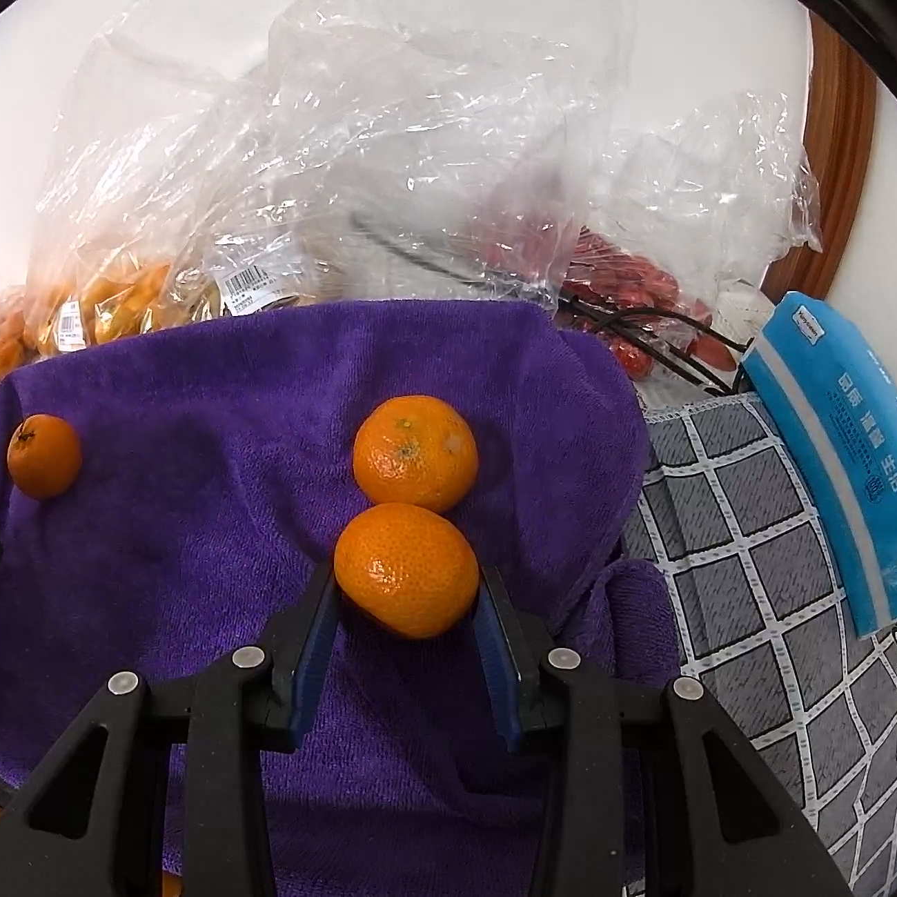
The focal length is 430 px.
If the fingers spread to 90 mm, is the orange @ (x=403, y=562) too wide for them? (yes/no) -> No
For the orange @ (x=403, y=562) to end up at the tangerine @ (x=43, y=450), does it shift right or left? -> left
